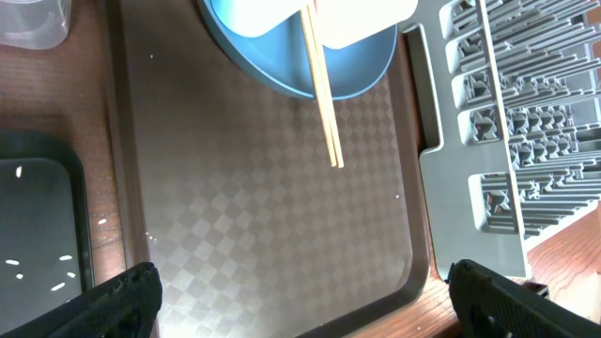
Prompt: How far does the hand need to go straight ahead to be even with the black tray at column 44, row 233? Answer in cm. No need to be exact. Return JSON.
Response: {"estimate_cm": 8}

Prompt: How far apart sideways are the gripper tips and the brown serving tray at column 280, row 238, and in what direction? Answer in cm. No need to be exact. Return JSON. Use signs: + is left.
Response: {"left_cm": 2}

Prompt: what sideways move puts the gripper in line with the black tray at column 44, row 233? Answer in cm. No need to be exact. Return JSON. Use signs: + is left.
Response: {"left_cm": 16}

